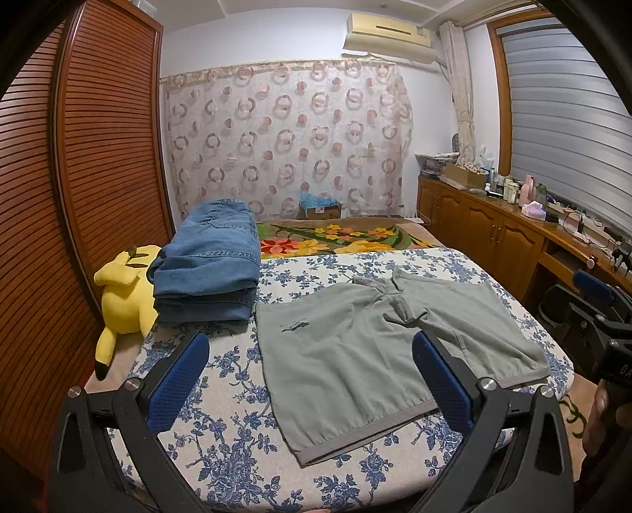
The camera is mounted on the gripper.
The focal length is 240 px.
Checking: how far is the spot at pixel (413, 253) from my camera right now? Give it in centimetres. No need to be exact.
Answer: 53cm
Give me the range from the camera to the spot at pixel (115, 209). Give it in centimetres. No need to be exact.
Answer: 71cm
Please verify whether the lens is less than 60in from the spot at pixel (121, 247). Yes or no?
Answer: yes
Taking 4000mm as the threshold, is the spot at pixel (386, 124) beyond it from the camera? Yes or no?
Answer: no
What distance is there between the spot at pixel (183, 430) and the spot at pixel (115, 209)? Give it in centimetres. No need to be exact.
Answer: 91cm
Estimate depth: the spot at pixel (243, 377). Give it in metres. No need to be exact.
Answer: 0.26m
